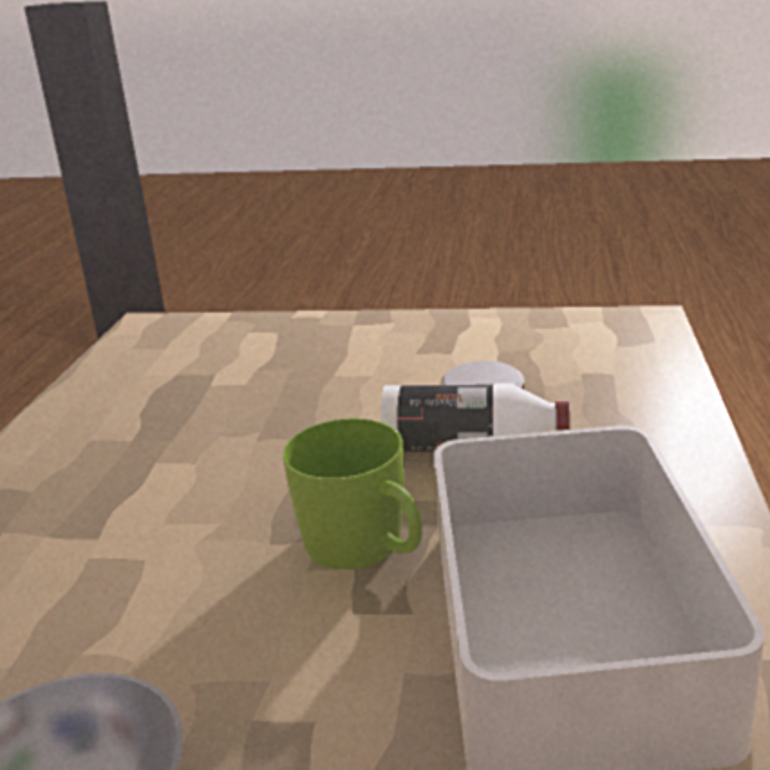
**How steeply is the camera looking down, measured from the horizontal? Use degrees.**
Roughly 26°

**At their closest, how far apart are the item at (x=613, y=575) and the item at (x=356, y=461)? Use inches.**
Roughly 0.5 inches

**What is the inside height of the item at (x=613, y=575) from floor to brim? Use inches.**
Roughly 3.0 inches

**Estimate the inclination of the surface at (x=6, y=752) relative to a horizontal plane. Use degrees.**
Roughly 54°

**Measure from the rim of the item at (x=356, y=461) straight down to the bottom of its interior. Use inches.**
Roughly 3.1 inches

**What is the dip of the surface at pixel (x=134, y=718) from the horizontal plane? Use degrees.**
Roughly 58°

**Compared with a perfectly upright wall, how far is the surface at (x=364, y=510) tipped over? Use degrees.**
Roughly 4°

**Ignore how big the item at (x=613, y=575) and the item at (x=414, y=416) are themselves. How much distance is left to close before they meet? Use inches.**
Roughly 3.5 inches

